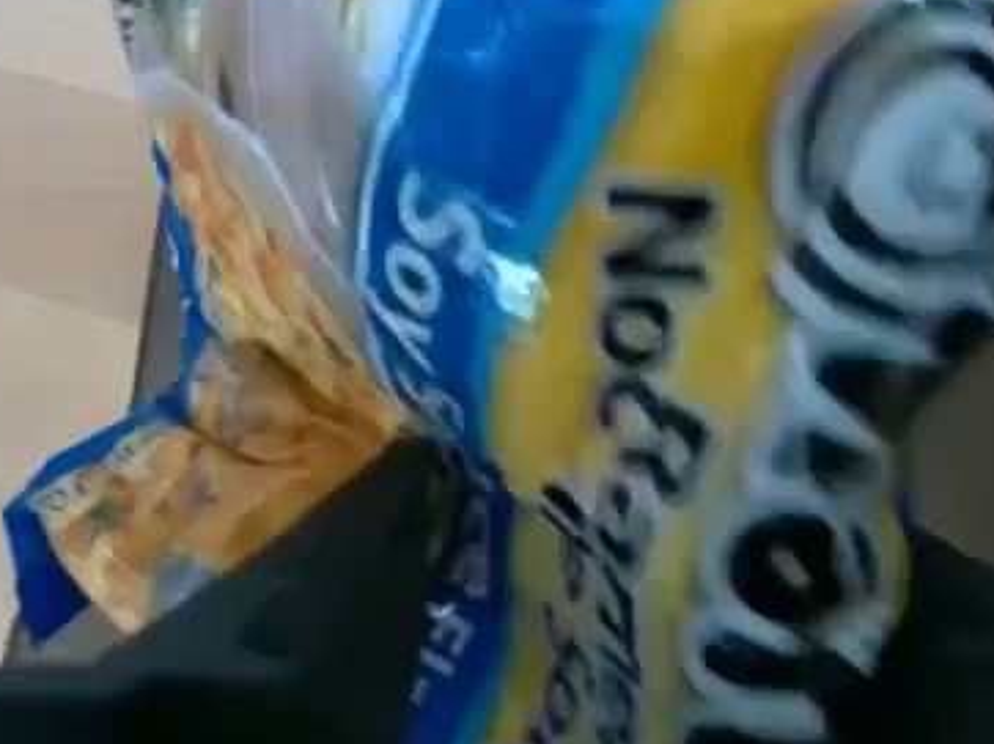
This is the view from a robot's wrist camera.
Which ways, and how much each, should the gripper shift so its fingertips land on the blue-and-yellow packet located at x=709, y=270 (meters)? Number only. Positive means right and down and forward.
(0.004, -0.039, -0.039)
